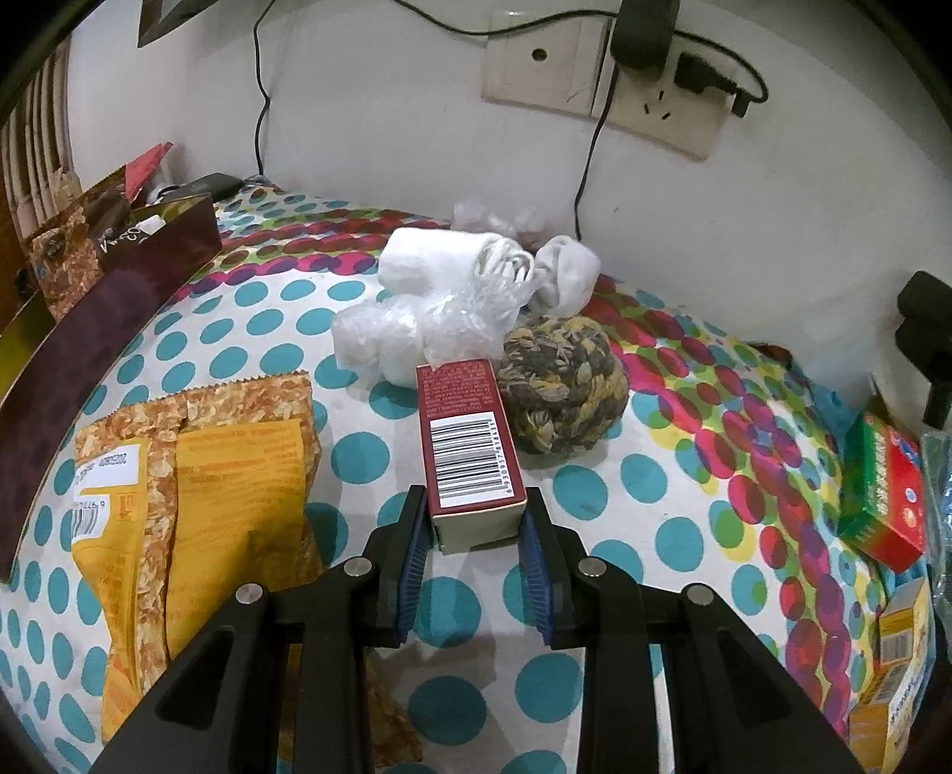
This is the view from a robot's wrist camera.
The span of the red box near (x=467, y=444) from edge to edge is 1 inch.
